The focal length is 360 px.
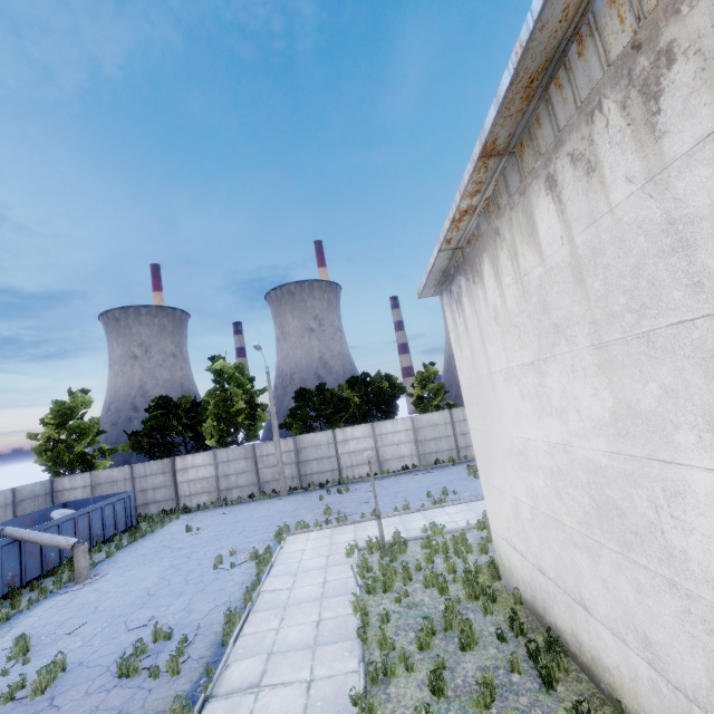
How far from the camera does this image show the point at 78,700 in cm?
754

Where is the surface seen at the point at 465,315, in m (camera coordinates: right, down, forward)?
(2.67, -1.03, 8.75)

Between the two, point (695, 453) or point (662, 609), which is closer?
point (695, 453)

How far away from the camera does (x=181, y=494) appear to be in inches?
995

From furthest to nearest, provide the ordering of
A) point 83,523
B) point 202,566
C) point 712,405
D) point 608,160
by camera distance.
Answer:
1. point 83,523
2. point 202,566
3. point 608,160
4. point 712,405

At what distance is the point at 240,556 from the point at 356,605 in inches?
296

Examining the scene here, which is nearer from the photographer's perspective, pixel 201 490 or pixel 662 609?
pixel 662 609

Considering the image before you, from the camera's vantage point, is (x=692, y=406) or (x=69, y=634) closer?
(x=692, y=406)

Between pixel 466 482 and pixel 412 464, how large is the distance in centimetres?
645

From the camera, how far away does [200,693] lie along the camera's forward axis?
7.13 metres

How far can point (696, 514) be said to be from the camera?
350 centimetres

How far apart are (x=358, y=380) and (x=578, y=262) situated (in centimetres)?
2695

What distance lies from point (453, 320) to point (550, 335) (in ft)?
14.4

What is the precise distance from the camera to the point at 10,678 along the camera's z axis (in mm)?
8609

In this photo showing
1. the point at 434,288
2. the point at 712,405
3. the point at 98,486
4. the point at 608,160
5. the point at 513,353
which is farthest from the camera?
the point at 98,486

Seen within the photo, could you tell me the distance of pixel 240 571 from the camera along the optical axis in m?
12.8

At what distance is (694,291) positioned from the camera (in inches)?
125

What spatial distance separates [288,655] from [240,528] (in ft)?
38.3

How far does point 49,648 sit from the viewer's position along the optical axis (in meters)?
9.79

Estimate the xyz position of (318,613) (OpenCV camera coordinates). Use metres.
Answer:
(-1.00, 6.66, 9.28)

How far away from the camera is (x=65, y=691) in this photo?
25.9 feet

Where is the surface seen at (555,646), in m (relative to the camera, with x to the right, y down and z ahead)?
(3.46, 5.06, 6.24)

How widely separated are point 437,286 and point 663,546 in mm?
7488
